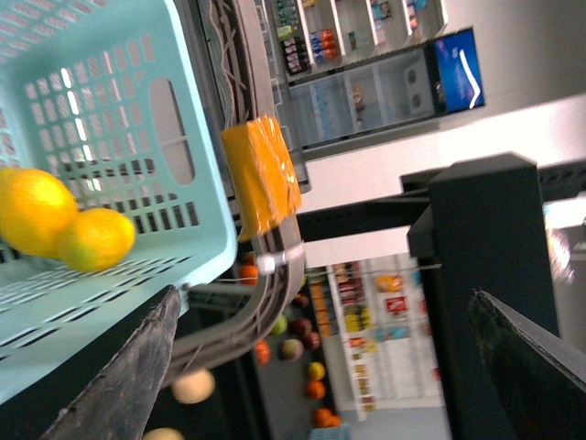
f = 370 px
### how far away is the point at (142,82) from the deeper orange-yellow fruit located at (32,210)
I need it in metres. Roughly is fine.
0.16 m

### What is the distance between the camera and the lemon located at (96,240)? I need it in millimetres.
318 mm

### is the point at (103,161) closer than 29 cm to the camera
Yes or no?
no

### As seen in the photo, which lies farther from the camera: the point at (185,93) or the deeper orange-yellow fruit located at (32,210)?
the point at (185,93)

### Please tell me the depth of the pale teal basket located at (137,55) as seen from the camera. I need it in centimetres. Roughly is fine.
35 cm

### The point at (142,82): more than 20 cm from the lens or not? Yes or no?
yes

